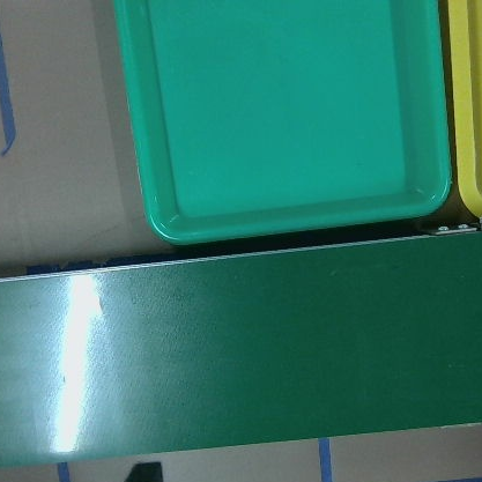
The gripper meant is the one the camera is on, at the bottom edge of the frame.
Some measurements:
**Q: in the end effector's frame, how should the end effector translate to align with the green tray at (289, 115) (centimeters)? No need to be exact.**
left 1, up 16

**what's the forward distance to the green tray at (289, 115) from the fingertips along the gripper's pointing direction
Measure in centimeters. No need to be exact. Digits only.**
31

